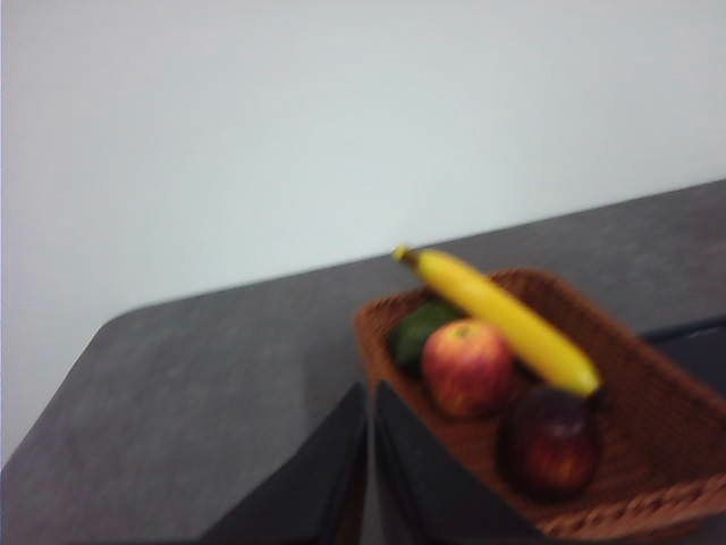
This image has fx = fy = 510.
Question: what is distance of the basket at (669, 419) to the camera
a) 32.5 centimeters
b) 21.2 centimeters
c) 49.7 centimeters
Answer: a

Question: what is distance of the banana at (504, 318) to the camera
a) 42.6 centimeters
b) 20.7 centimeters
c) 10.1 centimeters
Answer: a

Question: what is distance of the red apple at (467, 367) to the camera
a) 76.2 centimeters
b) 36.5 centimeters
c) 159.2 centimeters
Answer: b

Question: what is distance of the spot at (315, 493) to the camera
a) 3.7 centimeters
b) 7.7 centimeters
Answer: b

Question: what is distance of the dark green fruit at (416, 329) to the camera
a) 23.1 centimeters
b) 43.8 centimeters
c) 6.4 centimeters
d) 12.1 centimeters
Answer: b

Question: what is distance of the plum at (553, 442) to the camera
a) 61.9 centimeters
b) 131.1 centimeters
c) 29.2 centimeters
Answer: c

